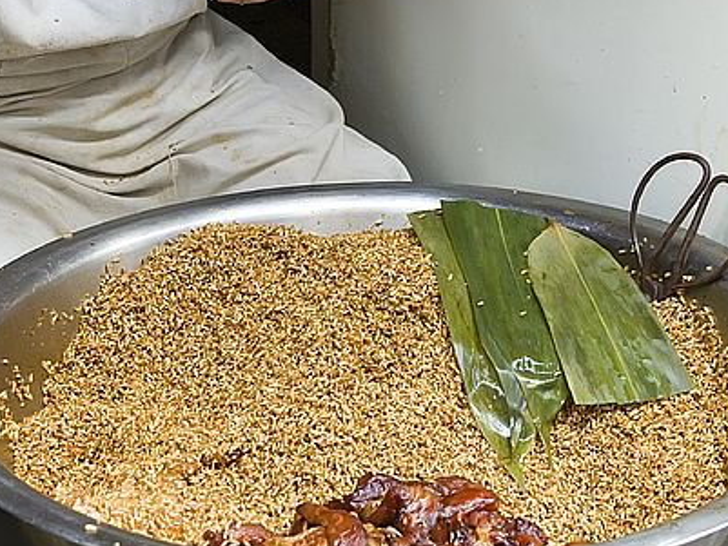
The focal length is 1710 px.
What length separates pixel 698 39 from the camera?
1824 millimetres

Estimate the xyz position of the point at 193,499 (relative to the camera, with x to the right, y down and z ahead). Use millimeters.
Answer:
(-149, 199, 1487)

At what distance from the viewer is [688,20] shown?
72.1 inches

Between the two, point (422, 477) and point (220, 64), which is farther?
point (220, 64)

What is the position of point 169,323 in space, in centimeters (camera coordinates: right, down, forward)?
(-20, 5, 174)

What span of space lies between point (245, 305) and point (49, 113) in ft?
1.42

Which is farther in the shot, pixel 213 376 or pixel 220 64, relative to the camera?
pixel 220 64

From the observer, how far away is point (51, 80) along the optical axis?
2.02 meters

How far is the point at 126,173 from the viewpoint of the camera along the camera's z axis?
2.07m

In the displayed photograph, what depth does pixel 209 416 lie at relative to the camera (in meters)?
1.62

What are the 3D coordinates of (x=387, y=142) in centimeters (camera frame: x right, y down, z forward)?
(3, -19, 250)

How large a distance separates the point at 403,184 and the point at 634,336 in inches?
16.0

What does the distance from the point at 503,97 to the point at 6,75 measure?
2.05ft

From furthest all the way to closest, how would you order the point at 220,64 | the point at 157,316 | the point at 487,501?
the point at 220,64 > the point at 157,316 > the point at 487,501

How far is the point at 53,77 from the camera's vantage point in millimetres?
2018

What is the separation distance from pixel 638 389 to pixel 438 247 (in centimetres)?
32

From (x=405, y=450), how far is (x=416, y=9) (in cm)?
93

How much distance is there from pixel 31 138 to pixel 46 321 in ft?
1.20

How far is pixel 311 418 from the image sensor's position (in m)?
1.62

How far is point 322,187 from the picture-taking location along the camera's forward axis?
6.47 feet

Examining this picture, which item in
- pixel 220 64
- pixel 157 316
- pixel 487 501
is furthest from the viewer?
pixel 220 64

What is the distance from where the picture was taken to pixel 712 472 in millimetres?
1551
